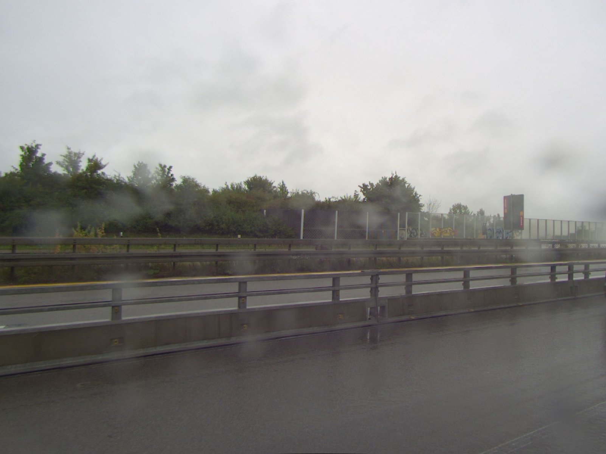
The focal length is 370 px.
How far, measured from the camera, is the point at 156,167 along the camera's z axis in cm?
3779

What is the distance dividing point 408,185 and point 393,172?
2725 mm

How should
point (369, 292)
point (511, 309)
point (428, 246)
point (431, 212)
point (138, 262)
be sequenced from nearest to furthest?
point (369, 292), point (511, 309), point (138, 262), point (428, 246), point (431, 212)

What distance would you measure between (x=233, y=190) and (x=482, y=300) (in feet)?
127

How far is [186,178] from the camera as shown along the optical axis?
125ft

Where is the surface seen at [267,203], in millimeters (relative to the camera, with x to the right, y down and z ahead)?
(-3829, -2456, 40742)

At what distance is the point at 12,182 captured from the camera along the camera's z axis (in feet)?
103

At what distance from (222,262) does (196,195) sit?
27.1 metres

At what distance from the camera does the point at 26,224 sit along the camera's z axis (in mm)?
30936

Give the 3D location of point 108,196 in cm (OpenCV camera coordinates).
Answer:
(-1760, -263, 3499)

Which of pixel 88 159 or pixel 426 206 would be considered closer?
pixel 88 159

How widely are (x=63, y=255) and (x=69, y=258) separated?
17cm

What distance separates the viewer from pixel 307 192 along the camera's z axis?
4622 centimetres

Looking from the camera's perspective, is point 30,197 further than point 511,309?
Yes

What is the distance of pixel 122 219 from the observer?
34.1 metres

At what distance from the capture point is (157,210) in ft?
114

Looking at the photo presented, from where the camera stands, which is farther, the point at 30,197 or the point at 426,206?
the point at 426,206

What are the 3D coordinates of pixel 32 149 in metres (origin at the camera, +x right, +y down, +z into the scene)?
(-23.03, -6.35, 33.23)

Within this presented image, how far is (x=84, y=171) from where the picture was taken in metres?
35.0

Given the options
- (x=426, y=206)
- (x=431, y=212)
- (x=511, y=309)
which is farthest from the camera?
(x=426, y=206)

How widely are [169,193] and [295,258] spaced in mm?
27858

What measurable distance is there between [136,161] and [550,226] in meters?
58.6

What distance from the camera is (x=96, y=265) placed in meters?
11.2
